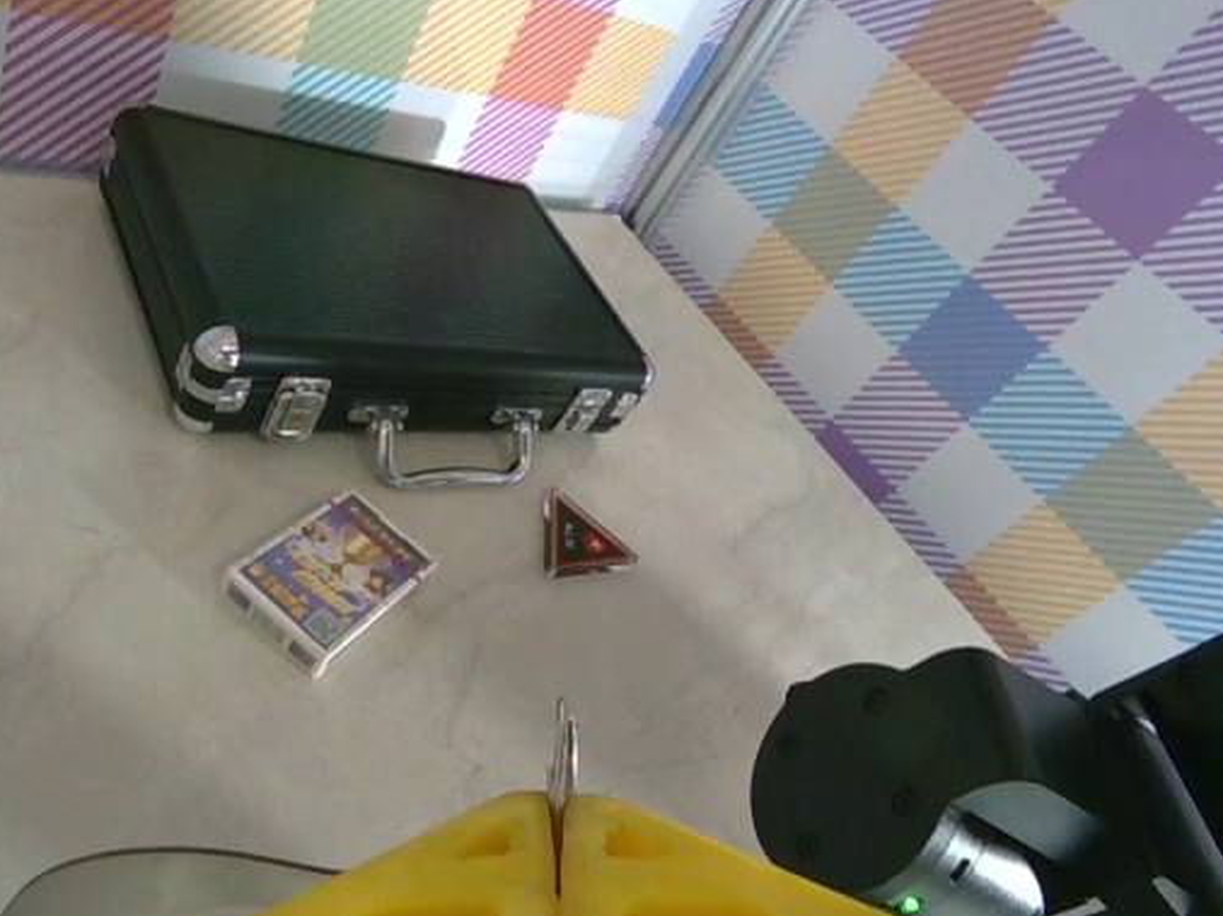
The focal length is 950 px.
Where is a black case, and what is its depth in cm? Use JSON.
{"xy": [325, 283], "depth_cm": 50.0}
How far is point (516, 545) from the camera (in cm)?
54.1
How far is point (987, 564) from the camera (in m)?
0.81
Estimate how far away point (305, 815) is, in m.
0.38
